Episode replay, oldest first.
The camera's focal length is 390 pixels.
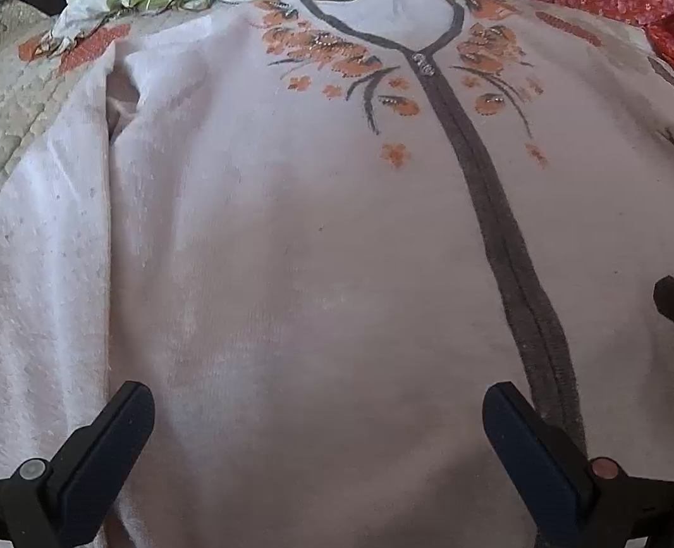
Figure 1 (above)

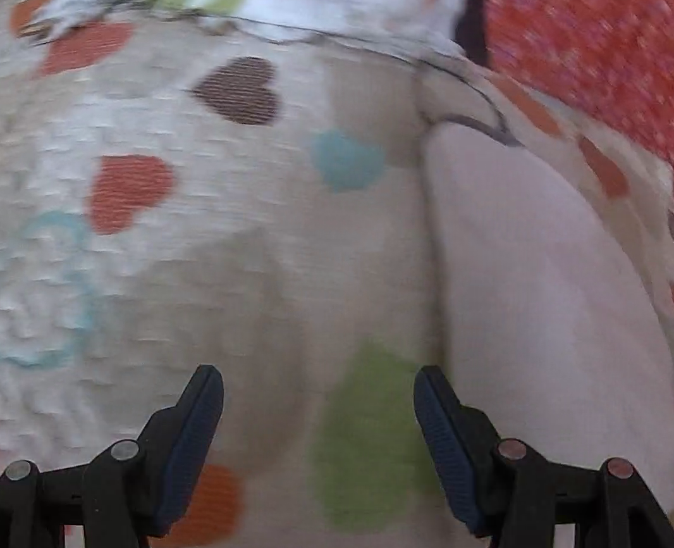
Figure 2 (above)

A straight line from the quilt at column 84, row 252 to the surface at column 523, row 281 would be 237mm long.
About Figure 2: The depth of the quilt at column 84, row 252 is 176mm.
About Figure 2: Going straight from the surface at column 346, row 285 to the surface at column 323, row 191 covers 64mm.
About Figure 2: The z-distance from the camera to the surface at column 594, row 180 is 336mm.
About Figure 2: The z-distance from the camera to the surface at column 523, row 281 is 194mm.
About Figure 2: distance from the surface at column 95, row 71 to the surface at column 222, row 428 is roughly 278mm
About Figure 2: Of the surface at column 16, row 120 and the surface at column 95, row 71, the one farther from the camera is the surface at column 95, row 71.
